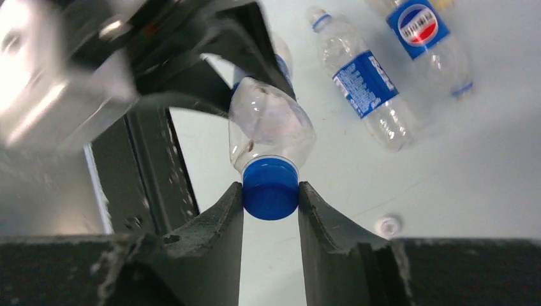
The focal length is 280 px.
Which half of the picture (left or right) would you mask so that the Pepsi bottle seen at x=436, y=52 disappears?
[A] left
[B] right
B

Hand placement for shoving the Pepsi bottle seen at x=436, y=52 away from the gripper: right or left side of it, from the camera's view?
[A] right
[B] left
B

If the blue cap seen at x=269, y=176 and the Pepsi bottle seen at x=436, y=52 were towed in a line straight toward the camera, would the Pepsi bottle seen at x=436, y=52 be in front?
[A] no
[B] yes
A

